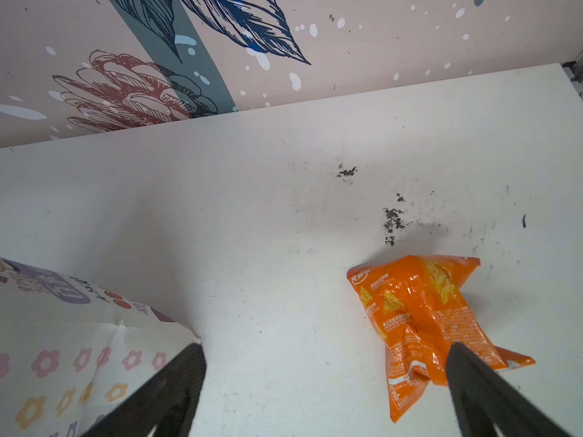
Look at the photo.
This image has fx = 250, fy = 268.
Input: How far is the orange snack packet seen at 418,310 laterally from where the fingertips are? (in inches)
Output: right by 3.3
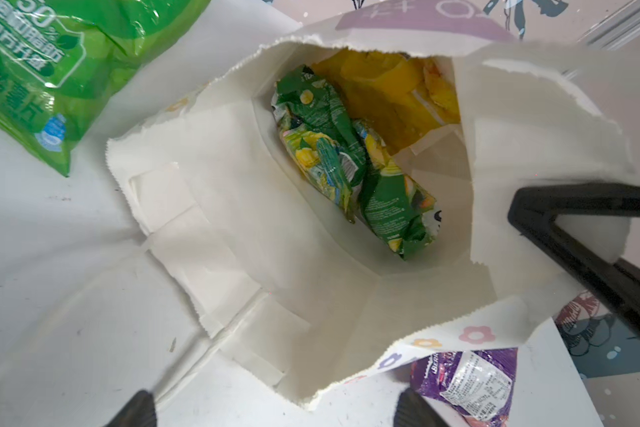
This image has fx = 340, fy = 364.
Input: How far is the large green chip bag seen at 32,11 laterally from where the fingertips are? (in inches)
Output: left by 4.9
